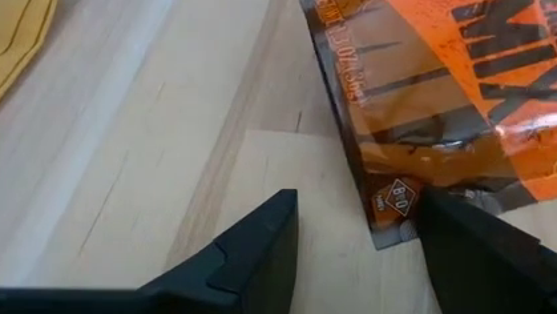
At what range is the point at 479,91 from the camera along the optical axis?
0.302 feet

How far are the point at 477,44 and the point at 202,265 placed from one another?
7.4cm

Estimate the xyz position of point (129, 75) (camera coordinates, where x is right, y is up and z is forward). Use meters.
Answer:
(-0.046, 0.025, 0.135)

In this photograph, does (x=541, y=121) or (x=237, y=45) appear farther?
(x=237, y=45)

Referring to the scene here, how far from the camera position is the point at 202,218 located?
10.8 centimetres

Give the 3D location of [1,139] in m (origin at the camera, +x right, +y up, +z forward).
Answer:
(-0.079, 0.005, 0.128)

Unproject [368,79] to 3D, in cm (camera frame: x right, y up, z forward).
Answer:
(2.0, 1.7, 9.3)

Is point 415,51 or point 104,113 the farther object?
point 104,113

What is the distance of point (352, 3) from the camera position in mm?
97

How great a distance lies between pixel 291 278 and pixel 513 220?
2.10 inches

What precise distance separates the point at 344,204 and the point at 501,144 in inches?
1.51

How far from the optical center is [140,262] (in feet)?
0.344

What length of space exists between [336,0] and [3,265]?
0.331ft

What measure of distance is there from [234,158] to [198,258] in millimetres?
48

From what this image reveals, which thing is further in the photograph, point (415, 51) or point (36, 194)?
point (36, 194)

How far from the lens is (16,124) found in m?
0.130

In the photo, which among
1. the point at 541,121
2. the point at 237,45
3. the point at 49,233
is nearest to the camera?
the point at 541,121

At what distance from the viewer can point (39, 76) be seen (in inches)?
5.48

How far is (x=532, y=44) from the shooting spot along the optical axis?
0.300ft

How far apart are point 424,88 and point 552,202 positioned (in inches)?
1.63

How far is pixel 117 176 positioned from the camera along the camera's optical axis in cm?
11.7

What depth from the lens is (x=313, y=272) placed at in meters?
0.097

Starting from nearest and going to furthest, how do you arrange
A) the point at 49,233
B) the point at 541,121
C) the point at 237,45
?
the point at 541,121 → the point at 49,233 → the point at 237,45
